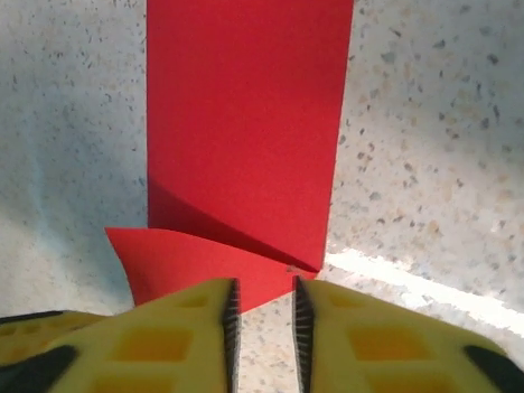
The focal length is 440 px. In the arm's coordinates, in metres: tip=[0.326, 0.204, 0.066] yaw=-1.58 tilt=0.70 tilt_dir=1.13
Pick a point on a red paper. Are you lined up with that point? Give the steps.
Red paper: pixel (249, 61)
Going straight down, the gripper lands at: (381, 218)
Gap right in the picture ≈ -0.051 m
Gap up in the picture ≈ 0.050 m
Picture right, in the arm's axes = (cos(yaw), sin(yaw)) = (cos(-1.58), sin(-1.58)) = (-0.009, -1.000)
Picture up, in the arm's axes = (-sin(yaw), cos(yaw)) = (1.000, -0.009)
Move = gap right × picture right + gap up × picture up = -0.051 × (-0.009, -1.000) + 0.050 × (1.000, -0.009) = (0.050, 0.051) m
Target = tip + move = (0.326, 0.204) + (0.050, 0.051) = (0.376, 0.255) m
Distance to move = √(0.050² + 0.051²) = 0.071 m
Lined up (within 0.02 m)? 0.071 ≥ 0.02, so no
